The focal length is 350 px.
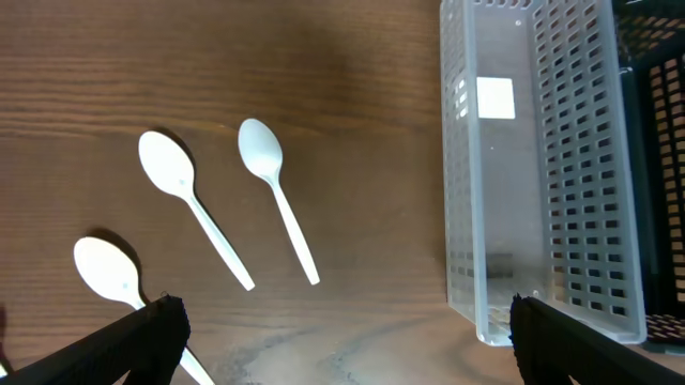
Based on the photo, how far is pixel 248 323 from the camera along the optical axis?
0.309 meters

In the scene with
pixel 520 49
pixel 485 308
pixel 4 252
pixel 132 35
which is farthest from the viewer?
pixel 520 49

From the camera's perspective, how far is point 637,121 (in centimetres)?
36.0

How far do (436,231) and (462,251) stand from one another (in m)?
0.058

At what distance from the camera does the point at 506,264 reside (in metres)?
0.340

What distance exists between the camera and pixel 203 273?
311 millimetres

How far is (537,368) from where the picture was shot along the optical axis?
8.4 centimetres

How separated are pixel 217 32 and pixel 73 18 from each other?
136 mm

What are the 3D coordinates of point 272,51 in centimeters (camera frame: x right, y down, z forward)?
(-7.3, -14.2, 34.7)

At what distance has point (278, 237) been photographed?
1.057 feet

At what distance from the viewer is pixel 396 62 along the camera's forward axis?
360mm

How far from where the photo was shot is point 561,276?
325 millimetres

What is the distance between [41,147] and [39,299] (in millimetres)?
135

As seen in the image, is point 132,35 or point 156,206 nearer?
point 156,206

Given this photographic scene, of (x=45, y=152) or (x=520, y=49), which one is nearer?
(x=45, y=152)

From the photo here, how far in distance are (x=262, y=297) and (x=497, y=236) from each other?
232mm

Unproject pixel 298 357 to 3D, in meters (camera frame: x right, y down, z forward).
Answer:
(-0.042, 0.147, 0.309)

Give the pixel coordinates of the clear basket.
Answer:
(535, 183)
